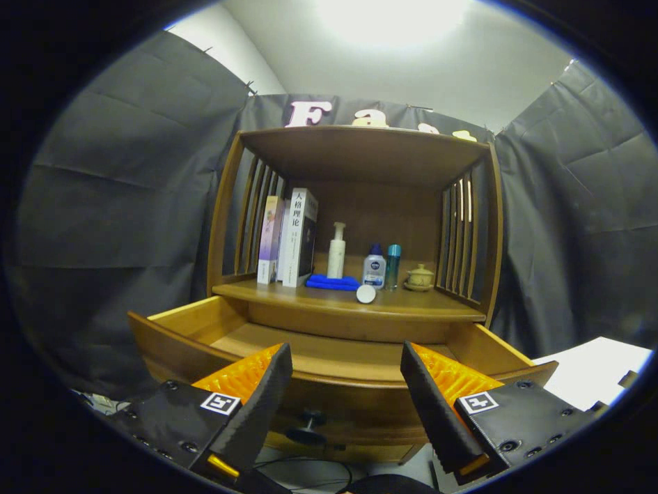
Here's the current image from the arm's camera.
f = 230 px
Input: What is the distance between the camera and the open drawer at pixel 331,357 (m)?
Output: 0.380 metres.
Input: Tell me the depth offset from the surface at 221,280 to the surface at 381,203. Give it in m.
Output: 0.272 metres.
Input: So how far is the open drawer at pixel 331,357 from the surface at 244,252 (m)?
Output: 0.365 metres.
